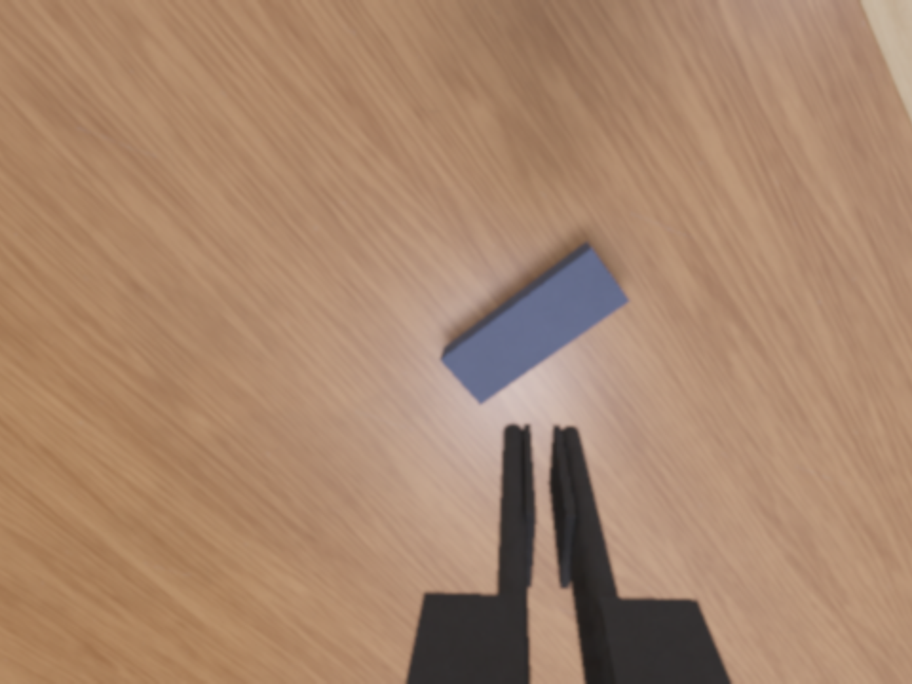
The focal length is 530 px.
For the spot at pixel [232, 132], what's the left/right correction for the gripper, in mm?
The lateral move that lines the hand up with the spot at pixel [232, 132] is 115 millimetres left.
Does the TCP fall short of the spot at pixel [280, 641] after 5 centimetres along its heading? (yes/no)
yes
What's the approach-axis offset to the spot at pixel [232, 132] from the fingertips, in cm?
Looking down the gripper's axis, the fingertips are behind the spot at pixel [232, 132] by 9.9 centimetres.
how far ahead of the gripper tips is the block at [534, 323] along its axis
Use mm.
Along where the gripper points, the separation between its tips and the block at [534, 323] is 87 millimetres.
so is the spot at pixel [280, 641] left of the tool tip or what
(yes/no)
yes
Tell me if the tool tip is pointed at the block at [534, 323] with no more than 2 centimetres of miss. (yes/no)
yes
